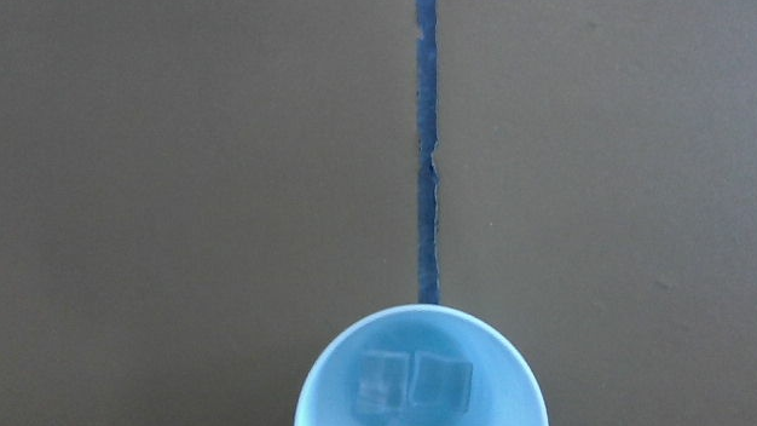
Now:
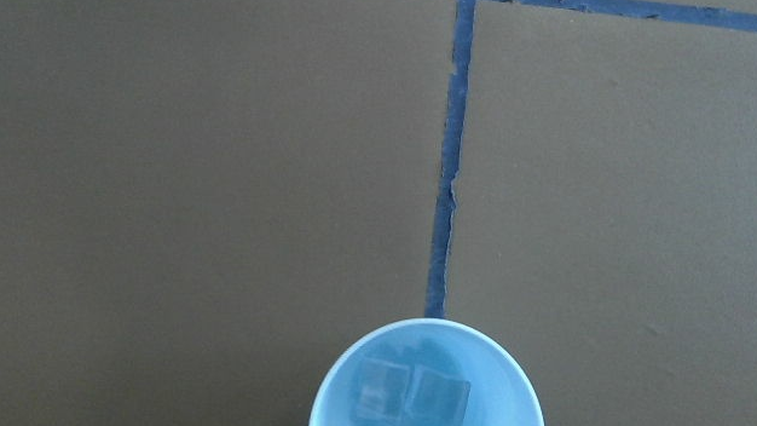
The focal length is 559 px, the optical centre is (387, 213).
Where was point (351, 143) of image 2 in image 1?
[320, 126]
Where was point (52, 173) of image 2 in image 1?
[18, 198]
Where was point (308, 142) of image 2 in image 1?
[276, 131]
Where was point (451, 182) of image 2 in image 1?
[431, 154]
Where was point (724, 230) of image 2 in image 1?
[730, 168]
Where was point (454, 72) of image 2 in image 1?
[420, 36]
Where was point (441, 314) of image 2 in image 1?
[436, 294]
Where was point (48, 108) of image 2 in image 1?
[5, 131]
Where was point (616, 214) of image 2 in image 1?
[610, 166]
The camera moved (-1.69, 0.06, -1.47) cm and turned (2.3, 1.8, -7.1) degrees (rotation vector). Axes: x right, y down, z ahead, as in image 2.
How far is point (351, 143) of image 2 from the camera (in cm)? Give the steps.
In image 1: (320, 126)
Lens distortion: small
With the camera's turn undone = (320, 126) rotated by (-2.3, -1.8, 7.1) degrees = (312, 140)
Disparity in x = 312 − 351 = -39 px
Pixels from centre = 312 − 387 = -75 px
Depth = (focal length × move right − pixels from centre × move ahead) ÷ disparity = (559 × (-1.69) − (-75) × (-1.47)) ÷ (-39) = (-944.71 − 110.25) ÷ (-39) = -1054.96 ÷ (-39) = 27.1 cm
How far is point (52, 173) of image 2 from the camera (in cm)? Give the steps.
In image 1: (18, 198)
Lens distortion: small
With the camera's turn undone = (18, 198) rotated by (-2.3, -1.8, 7.1) degrees = (-4, 173)
Disparity in x = -4 − 52 = -56 px
Pixels from centre = -4 − 387 = -391 px
Depth = (focal length × move right − pixels from centre × move ahead) ÷ disparity = (559 × (-1.69) − (-391) × (-1.47)) ÷ (-56) = (-944.71 − 574.77) ÷ (-56) = -1519.48 ÷ (-56) = 27.1 cm
